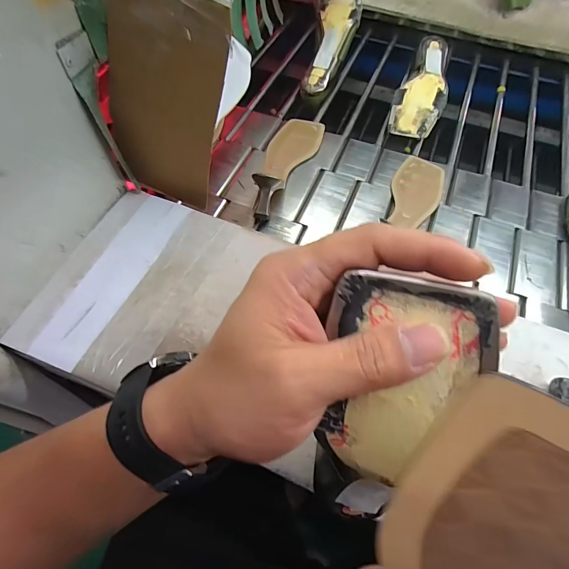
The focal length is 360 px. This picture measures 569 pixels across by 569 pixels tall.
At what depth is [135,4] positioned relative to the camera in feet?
1.17

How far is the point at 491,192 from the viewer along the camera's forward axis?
0.60m

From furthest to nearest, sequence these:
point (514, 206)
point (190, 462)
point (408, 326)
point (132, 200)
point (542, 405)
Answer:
point (514, 206) > point (132, 200) > point (190, 462) > point (408, 326) > point (542, 405)

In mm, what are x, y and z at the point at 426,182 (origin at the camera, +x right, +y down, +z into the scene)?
(232, -166, 593)

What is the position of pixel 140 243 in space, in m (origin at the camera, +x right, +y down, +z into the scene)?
(-0.179, -0.051, 0.451)

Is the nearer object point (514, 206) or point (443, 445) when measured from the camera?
point (443, 445)

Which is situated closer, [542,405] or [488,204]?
[542,405]

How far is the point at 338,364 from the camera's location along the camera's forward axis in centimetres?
13.7

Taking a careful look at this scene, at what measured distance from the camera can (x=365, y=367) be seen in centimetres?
13.6

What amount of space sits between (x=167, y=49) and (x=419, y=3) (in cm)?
73.3

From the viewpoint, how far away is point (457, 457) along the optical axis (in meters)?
0.12

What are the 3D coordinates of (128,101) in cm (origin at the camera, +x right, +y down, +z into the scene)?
(-18.2, -21.3, 42.4)

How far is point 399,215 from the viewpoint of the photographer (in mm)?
556

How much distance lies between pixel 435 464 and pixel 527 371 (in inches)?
13.06

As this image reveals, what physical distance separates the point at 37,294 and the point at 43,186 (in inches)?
4.71

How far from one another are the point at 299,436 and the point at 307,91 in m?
0.71

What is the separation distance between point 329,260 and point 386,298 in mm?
28

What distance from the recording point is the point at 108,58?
39.1 cm

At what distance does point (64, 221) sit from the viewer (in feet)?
1.38

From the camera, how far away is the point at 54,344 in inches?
15.20

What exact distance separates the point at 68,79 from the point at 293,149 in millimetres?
350

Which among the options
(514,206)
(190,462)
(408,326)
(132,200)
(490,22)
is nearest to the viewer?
(408,326)
